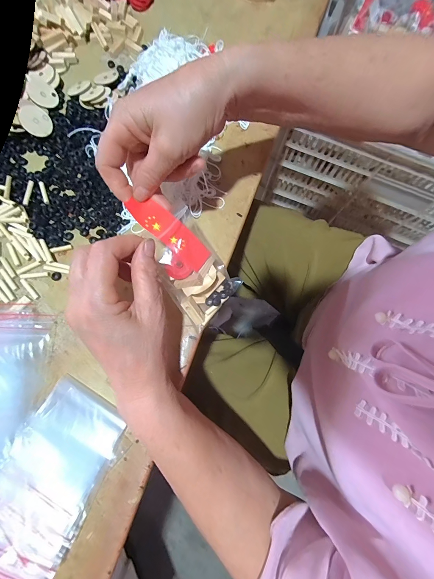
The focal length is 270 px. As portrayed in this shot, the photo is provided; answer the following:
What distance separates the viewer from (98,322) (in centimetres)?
19.0

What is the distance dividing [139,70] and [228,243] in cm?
24.8

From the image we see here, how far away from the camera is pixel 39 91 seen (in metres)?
0.343

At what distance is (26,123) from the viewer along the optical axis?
320 mm

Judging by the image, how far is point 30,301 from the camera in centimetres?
29.4

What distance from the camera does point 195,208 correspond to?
12.81 inches

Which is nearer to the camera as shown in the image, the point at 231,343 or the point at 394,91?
the point at 394,91

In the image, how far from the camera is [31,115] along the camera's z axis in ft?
1.059

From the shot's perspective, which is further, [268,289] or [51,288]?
[268,289]

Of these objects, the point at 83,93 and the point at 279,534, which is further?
the point at 83,93

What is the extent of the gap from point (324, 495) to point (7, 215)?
45.2 cm

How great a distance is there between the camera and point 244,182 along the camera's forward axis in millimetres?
335

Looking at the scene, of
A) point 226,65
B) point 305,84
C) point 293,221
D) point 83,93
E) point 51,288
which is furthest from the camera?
point 293,221

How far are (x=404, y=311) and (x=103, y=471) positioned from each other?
31.9 centimetres

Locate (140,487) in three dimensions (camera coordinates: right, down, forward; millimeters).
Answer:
(-73, 189, 256)

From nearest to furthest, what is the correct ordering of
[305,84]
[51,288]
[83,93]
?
[305,84] < [51,288] < [83,93]

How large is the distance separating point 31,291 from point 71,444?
166 millimetres

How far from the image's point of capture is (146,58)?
33.2 centimetres

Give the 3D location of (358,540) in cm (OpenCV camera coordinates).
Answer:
(10.7, 19.0, 20.3)

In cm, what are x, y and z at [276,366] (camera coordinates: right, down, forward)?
(9.7, 12.5, 43.7)

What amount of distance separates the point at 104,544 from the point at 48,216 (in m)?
0.338

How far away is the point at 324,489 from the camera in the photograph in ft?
0.893

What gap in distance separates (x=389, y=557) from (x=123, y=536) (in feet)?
0.724
